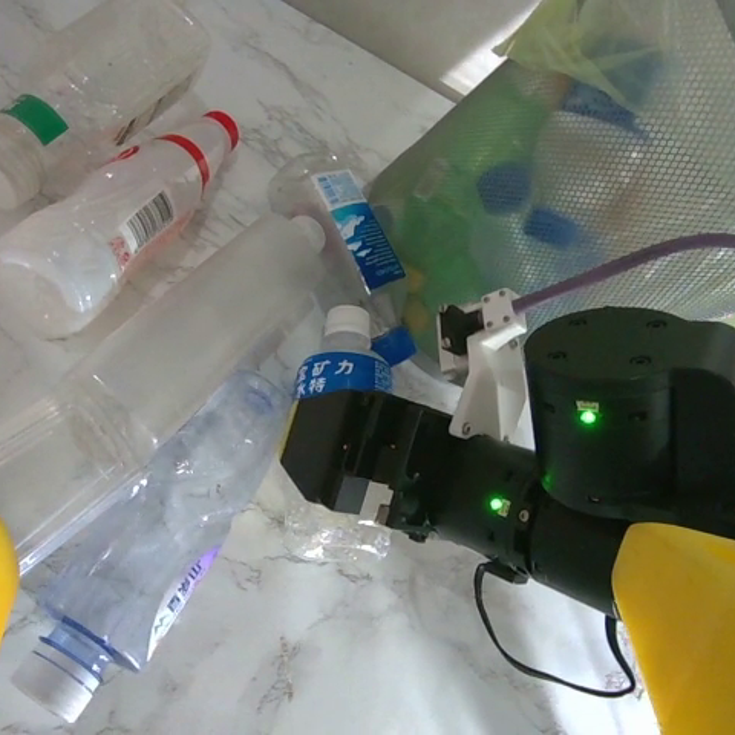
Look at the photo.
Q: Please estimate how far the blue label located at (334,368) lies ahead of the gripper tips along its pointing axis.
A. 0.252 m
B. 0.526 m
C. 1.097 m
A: A
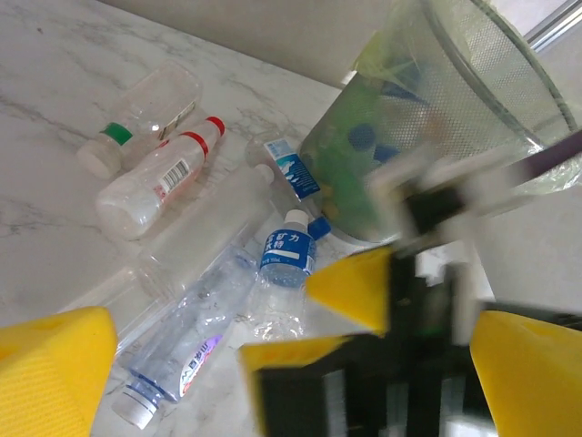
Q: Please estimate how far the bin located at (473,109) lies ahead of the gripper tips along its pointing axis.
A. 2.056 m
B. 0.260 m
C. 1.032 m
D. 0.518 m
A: B
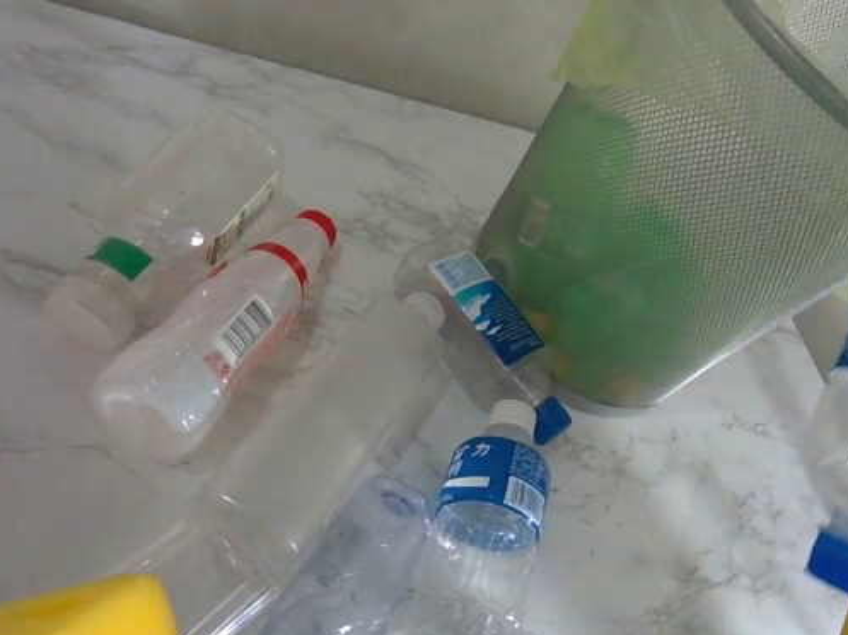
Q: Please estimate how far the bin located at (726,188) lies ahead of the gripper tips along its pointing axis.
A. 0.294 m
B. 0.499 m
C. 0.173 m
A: A
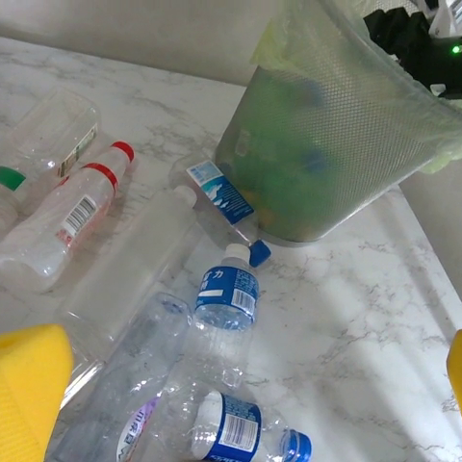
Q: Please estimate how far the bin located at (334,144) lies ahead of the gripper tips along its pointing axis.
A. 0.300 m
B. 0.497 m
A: A
